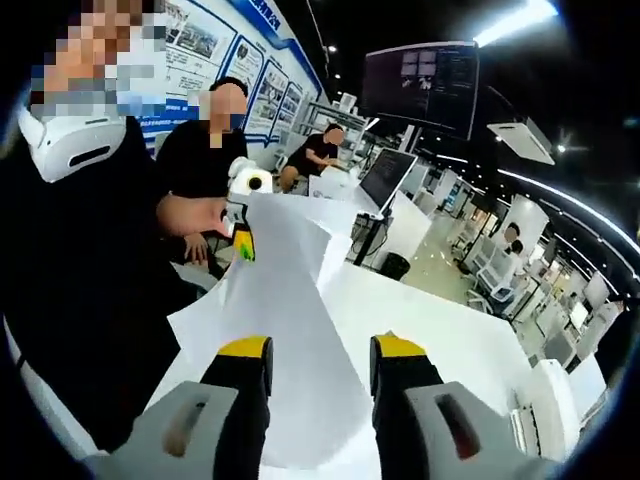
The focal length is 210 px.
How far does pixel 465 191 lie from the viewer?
14.040ft

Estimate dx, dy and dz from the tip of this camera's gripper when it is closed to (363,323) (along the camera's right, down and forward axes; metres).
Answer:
(0.087, 0.128, 0.327)

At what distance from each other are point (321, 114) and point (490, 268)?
514.6 centimetres

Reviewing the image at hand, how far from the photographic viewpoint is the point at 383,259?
2.173m

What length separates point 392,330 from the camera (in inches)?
18.18

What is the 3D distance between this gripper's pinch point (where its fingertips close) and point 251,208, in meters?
0.248

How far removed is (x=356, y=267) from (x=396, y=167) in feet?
1.269

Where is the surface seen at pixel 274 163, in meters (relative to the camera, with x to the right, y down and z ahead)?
(-0.982, -1.710, 4.207)

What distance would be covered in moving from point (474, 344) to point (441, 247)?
14.172ft

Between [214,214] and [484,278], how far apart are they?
3.182 metres

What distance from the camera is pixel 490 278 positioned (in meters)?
2.174

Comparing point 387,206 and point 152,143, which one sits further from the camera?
point 152,143

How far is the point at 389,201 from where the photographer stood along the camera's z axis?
2.179 feet

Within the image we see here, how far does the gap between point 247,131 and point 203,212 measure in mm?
2632

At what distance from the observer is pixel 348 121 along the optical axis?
4.425 metres

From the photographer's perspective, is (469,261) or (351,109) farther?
(351,109)

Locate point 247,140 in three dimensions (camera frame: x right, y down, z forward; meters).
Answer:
(-1.022, -1.444, 2.579)

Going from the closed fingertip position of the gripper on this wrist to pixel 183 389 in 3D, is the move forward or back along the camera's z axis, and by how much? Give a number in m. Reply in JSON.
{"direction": "back", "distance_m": 0.080}

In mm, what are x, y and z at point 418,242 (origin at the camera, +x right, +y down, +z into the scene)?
(1018, -12, 2034)

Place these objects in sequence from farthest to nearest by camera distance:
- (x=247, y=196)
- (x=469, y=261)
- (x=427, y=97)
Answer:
(x=469, y=261) → (x=427, y=97) → (x=247, y=196)

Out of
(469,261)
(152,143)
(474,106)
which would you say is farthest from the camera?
(469,261)

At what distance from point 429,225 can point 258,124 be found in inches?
104.54

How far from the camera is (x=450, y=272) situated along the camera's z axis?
314.7 centimetres

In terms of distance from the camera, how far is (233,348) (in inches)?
3.26

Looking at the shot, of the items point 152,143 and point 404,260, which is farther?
point 404,260

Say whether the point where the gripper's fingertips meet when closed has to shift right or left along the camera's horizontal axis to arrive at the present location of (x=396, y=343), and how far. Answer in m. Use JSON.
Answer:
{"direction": "right", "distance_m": 0.026}

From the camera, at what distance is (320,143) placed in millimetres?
2590
